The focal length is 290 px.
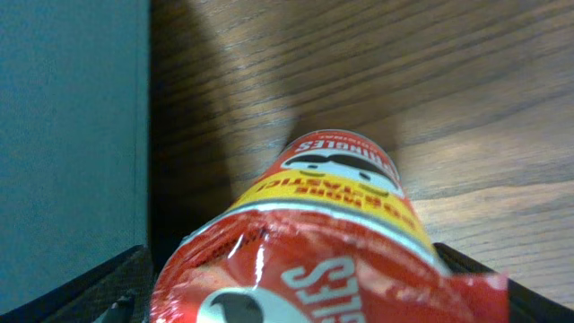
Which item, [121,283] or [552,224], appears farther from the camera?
[552,224]

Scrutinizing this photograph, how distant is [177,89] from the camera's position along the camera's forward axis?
161 millimetres

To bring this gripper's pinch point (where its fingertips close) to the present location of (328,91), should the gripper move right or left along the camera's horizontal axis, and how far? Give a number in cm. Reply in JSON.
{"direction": "right", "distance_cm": 2.2}

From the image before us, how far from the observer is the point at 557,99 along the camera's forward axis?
0.123 metres

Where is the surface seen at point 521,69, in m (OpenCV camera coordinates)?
(0.101, -0.039, 0.123)

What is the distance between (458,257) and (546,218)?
3.65 inches

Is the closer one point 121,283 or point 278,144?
point 121,283

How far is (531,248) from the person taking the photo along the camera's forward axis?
0.459 feet

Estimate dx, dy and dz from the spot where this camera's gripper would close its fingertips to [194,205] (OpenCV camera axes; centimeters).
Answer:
(-5.5, -0.7, 8.2)

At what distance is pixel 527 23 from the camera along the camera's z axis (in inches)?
4.68

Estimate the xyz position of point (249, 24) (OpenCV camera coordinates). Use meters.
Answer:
(-0.017, -0.067, 0.144)

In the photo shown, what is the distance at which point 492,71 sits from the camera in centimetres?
12.6

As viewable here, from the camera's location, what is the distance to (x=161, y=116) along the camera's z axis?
6.56 inches

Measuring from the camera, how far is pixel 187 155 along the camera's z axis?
0.555 ft

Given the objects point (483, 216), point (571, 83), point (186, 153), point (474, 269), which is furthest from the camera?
point (186, 153)

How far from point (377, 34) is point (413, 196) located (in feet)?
0.265

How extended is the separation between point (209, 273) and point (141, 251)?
38 mm

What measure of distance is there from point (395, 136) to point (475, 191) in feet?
0.152

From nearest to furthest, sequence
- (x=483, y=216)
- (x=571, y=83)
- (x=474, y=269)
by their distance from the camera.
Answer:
(x=474, y=269) → (x=571, y=83) → (x=483, y=216)

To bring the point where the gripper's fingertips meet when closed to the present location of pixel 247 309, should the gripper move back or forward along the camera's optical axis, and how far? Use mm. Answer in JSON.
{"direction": "back", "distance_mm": 35}

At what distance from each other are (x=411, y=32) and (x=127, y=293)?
5.75 inches

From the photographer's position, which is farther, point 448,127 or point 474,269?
point 448,127

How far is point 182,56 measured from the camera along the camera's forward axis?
155mm

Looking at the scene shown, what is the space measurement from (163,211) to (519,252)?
0.196 m

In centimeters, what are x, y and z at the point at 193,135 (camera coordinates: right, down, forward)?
(-5.2, -1.4, 16.5)

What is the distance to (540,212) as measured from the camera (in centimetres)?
13.5

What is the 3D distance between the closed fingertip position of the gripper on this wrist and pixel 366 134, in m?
0.080
